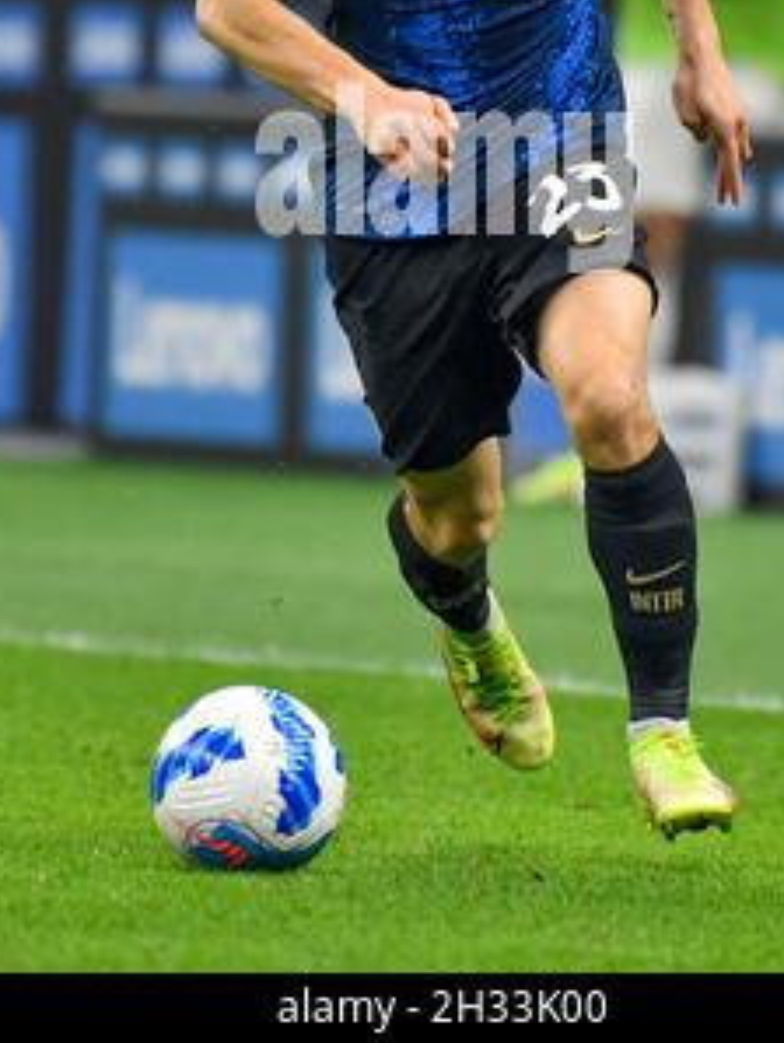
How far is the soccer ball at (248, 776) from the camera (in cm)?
780.1
